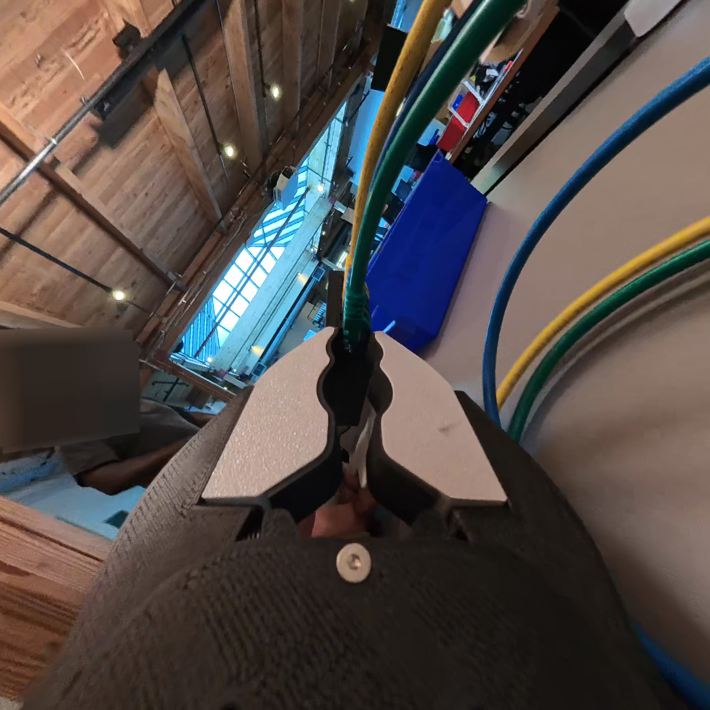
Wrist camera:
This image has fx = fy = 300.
**How far would I have to move to get from point 589,474 to point 514,303 in a straight line in centimeters?**
14.3 cm

**What's the depth to point 0,629 in centimeters?**
50.5 cm

**Between point 149,208 and point 589,474, which is at greater depth?**
point 149,208

**How far is point 614,46 from me, looking through this camera in centimeters?**
31.8 cm

**Next, the distance between point 0,629 and point 614,46. [centimeters]**
119.9 cm

**What is the depth value of point 627,476 in centimeters?**
10.1 cm

**Please give distance of point 627,476 from point 149,208. [centimeters]**
492.3 cm

**Can you see whether point 656,111 or point 514,303 is farther from the camera?**
point 514,303

